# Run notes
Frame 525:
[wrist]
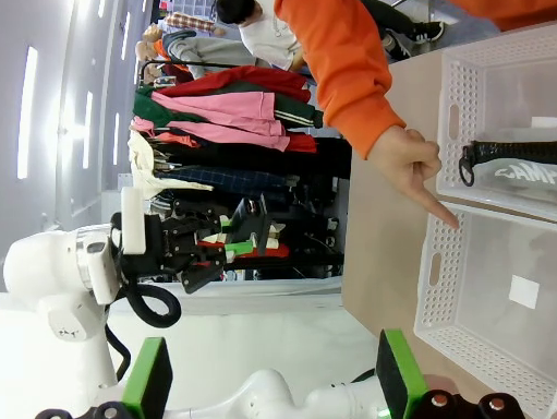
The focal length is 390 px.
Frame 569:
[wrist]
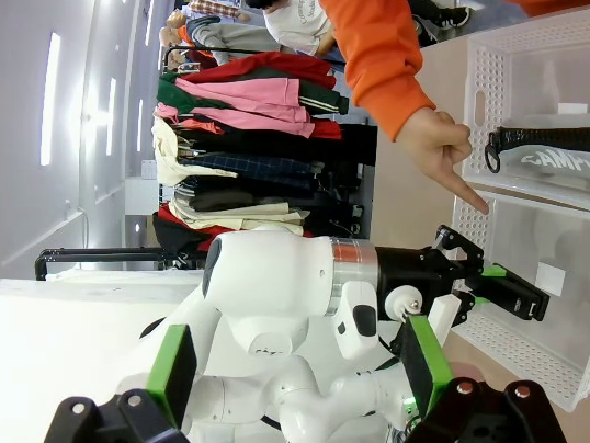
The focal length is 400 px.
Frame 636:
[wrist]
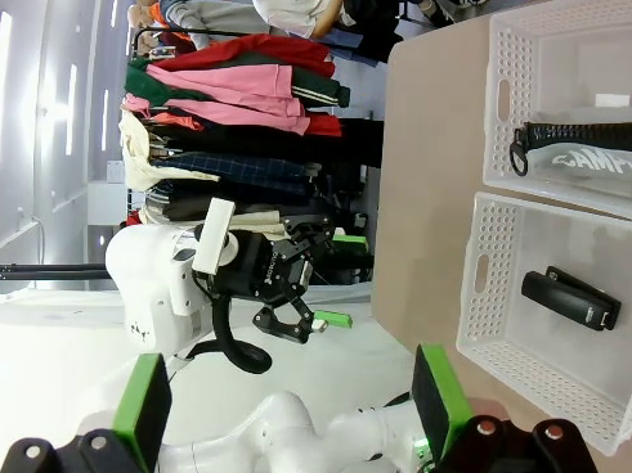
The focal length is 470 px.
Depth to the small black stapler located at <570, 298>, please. The small black stapler located at <570, 298> lies at roughly 0.45 metres from the camera.
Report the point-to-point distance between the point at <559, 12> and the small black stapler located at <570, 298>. The 3D distance between the point at <559, 12> and the small black stapler located at <570, 298> comes to 0.31 metres.
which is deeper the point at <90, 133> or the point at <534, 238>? Seen from the camera, of the point at <90, 133> and the point at <534, 238> the further one is the point at <90, 133>.
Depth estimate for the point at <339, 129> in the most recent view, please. The distance from the camera to the point at <339, 129> in the most recent view is 1.94 metres.
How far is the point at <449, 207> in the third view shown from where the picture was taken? Looking through the camera, the point at <449, 207> in the third view shown is about 0.75 metres away.
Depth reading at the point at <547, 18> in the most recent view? The scene depth at the point at <547, 18> in the most recent view is 0.46 metres.
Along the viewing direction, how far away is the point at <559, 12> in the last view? The photo places the point at <559, 12> in the last view at a depth of 0.43 metres.
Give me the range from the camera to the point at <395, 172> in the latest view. From the lens, the point at <395, 172> in the latest view is about 0.93 metres away.
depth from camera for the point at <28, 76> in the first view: The camera's distance to the point at <28, 76> in the first view comes out to 2.72 metres.
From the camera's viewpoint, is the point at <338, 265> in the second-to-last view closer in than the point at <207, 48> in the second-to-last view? yes
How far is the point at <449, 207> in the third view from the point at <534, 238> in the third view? In the real scene, the point at <449, 207> in the third view and the point at <534, 238> in the third view are separated by 0.21 metres, point to point.
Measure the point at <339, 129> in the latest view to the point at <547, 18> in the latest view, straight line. The vector from the point at <339, 129> in the latest view to the point at <547, 18> in the latest view has a length of 1.51 metres.
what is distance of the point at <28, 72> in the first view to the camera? The camera's distance to the point at <28, 72> in the first view comes out to 2.70 metres.
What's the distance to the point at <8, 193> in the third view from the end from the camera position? In camera coordinates, the point at <8, 193> in the third view from the end has a depth of 2.53 metres.
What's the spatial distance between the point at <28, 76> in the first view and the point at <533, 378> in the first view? Measured point to point, the point at <28, 76> in the first view and the point at <533, 378> in the first view are 3.59 metres apart.
